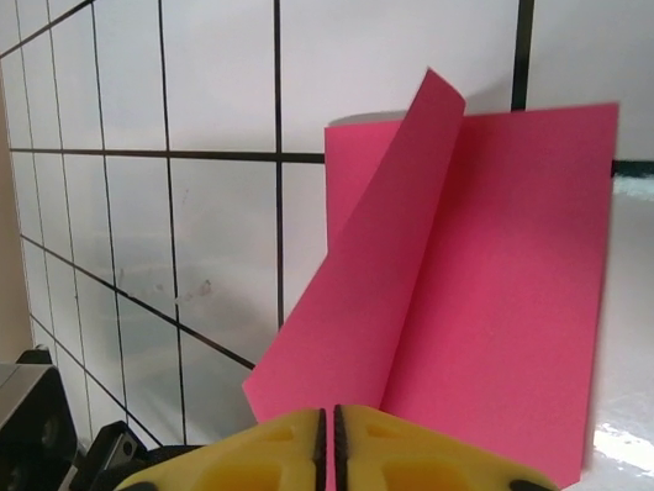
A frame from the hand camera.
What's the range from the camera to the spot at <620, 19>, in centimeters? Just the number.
10.7
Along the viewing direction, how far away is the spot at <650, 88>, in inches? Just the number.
4.1
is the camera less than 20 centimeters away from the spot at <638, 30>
yep
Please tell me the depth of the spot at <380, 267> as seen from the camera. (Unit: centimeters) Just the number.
12.8
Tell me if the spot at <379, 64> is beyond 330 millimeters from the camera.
nope
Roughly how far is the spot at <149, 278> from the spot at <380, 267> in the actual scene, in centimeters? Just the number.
22.3
